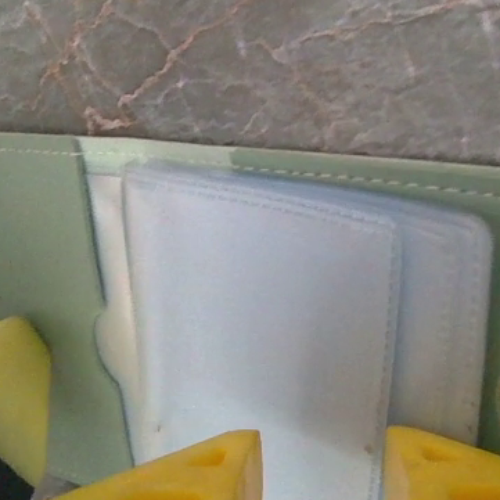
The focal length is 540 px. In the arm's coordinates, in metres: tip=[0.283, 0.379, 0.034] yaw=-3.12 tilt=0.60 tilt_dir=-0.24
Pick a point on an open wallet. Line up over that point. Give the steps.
Open wallet: pixel (0, 225)
Where the gripper would land: (331, 440)
Offset right in the image ≈ -0.104 m
Offset up in the image ≈ 0.024 m
Image right, in the arm's axes = (cos(yaw), sin(yaw)) = (cos(-3.12), sin(-3.12)) = (-1.000, -0.022)
Image up, in the arm's axes = (-sin(yaw), cos(yaw)) = (0.022, -1.000)
Move = offset right * image right + offset up * image up = -0.104 * (-1.000, -0.022) + 0.024 * (0.022, -1.000) = (0.105, -0.022) m
Target = tip + move = (0.283, 0.379) + (0.105, -0.022) = (0.388, 0.357) m
Length of the move = sqrt(0.105^2 + (-0.022)^2) = 0.107 m
Lined up before the move (within 0.02 m)? 0.107 >= 0.02, so no
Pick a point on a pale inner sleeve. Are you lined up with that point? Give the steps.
Pale inner sleeve: pixel (258, 294)
Where the gripper would land: (331, 440)
Offset right in the image ≈ -0.014 m
Offset up in the image ≈ 0.024 m
Image right, in the arm's axes = (cos(yaw), sin(yaw)) = (cos(-3.12), sin(-3.12)) = (-1.000, -0.022)
Image up, in the arm's axes = (-sin(yaw), cos(yaw)) = (0.022, -1.000)
Move = offset right * image right + offset up * image up = -0.014 * (-1.000, -0.022) + 0.024 * (0.022, -1.000) = (0.015, -0.024) m
Target = tip + move = (0.283, 0.379) + (0.015, -0.024) = (0.298, 0.355) m
Length of the move = sqrt(0.015^2 + (-0.024)^2) = 0.028 m
Lined up (within 0.02 m)? 0.028 >= 0.02, so no
